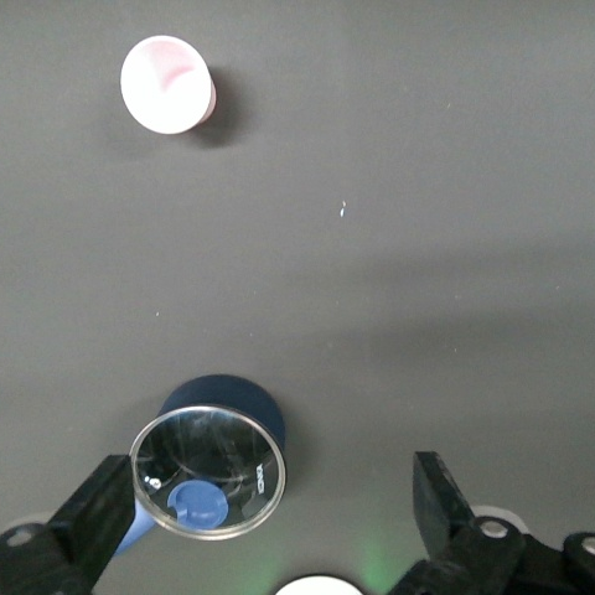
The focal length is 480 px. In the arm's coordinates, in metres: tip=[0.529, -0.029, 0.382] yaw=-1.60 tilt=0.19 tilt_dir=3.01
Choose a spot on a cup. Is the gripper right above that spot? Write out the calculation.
Cup: at (165, 81)
Spot straight below the gripper: (302, 262)
Offset right in the image ≈ -0.122 m
Offset up in the image ≈ 0.182 m
Image right, in the arm's axes = (cos(yaw), sin(yaw)) = (cos(-1.60), sin(-1.60)) = (-0.029, -1.000)
Image up, in the arm's axes = (-sin(yaw), cos(yaw)) = (1.000, -0.029)
Move = offset right × image right + offset up × image up = -0.122 × (-0.029, -1.000) + 0.182 × (1.000, -0.029) = (0.186, 0.117) m
New position = tip + move = (0.529, -0.029) + (0.186, 0.117) = (0.715, 0.088) m
Distance to move = √(0.186² + 0.117²) = 0.220 m
Lined up (within 0.02 m)? 0.220 ≥ 0.02, so no
